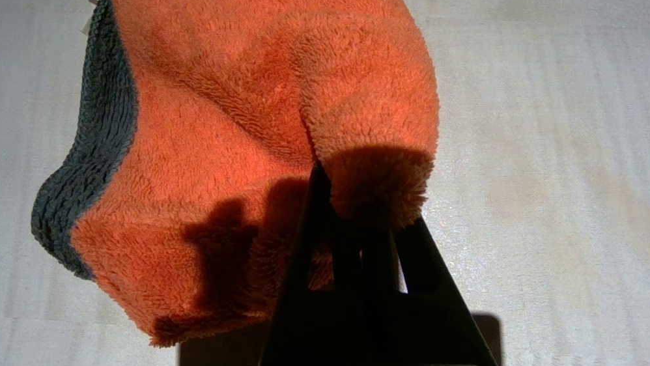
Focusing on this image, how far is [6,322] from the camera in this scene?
5.95 inches

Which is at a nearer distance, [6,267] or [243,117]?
[243,117]

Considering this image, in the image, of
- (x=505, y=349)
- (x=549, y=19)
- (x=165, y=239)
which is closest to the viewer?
(x=165, y=239)

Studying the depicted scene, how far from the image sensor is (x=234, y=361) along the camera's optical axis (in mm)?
151

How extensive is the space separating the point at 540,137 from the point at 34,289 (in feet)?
0.661

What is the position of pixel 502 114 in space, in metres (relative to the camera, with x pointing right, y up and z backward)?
(0.070, 0.027, -0.169)

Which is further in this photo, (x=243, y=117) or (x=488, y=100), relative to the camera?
(x=488, y=100)

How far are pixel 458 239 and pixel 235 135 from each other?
9.0cm

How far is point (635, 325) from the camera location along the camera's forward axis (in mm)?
156

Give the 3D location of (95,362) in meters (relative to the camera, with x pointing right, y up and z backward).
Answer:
(-0.083, -0.065, -0.149)

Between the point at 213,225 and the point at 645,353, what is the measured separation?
0.522ft

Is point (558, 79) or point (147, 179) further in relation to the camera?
point (558, 79)

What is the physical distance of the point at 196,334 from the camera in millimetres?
129

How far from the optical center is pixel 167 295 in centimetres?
12.5

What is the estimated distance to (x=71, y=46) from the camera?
17.0 centimetres

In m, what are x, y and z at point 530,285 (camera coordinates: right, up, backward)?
(0.076, -0.038, -0.157)

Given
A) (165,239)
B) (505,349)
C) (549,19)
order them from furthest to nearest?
1. (549,19)
2. (505,349)
3. (165,239)

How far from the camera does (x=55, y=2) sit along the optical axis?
17.4cm

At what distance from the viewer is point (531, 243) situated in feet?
0.525

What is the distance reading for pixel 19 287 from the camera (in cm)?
15.3

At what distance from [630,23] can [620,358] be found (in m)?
0.134

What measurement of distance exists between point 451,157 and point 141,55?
0.381 ft
